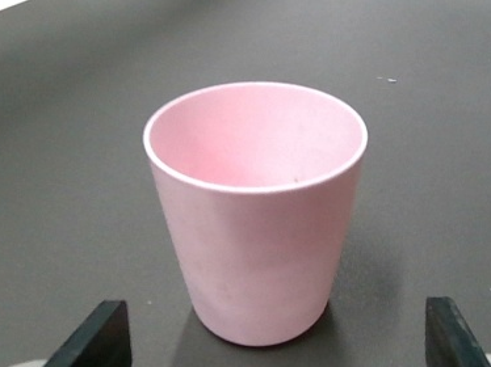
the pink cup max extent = 10.0 centimeters
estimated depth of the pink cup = 21.9 centimeters
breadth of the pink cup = 6.5 centimeters
